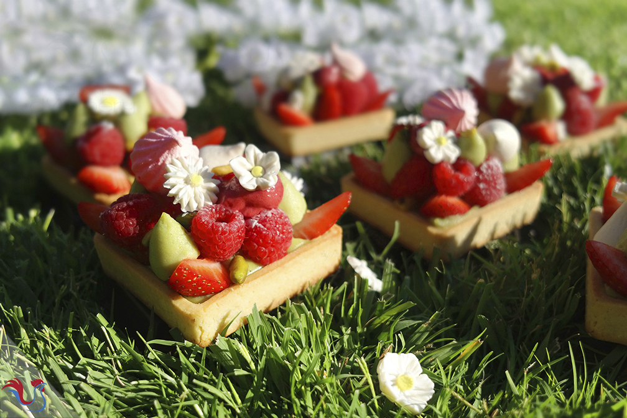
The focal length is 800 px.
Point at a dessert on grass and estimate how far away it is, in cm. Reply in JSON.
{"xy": [214, 233], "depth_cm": 30.4}
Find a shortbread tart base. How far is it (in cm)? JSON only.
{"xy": [229, 298], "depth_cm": 31.3}
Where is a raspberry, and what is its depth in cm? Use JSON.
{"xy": [267, 236], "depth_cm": 31.5}
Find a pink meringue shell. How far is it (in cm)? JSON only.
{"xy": [158, 156], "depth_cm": 31.8}
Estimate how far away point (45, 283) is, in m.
0.35
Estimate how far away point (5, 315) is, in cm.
32.7
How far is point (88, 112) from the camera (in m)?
0.42
